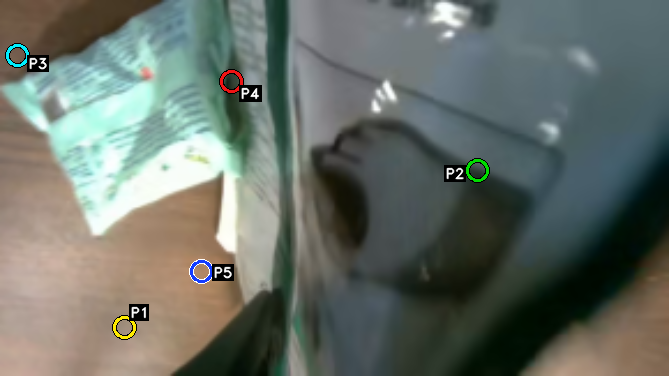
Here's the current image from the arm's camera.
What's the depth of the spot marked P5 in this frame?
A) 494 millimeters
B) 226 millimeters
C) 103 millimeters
B) 226 millimeters
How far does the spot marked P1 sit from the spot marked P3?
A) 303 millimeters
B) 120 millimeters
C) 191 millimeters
C) 191 millimeters
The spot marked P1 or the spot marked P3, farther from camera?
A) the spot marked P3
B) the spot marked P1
B) the spot marked P1
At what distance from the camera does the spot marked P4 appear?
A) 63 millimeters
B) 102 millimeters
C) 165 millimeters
C) 165 millimeters
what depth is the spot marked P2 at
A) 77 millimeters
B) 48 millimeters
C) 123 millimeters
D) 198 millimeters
D) 198 millimeters
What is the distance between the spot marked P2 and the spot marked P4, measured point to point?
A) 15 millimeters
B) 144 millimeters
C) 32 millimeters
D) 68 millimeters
B) 144 millimeters
